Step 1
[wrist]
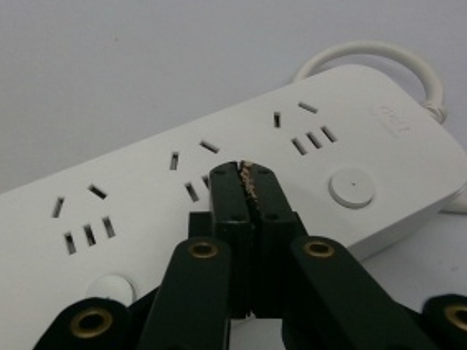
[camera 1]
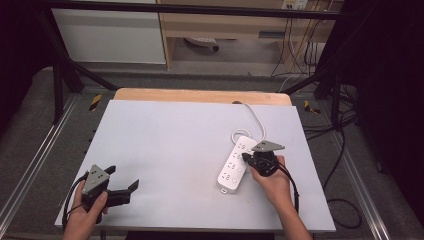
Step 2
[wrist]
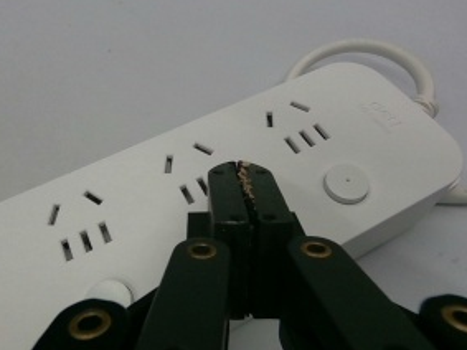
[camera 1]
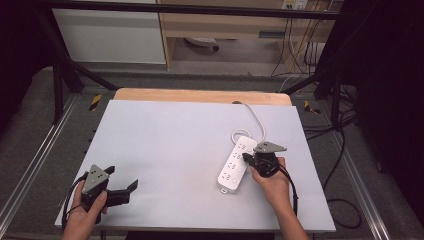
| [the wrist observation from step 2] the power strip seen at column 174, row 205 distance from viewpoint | 0.12 m. |
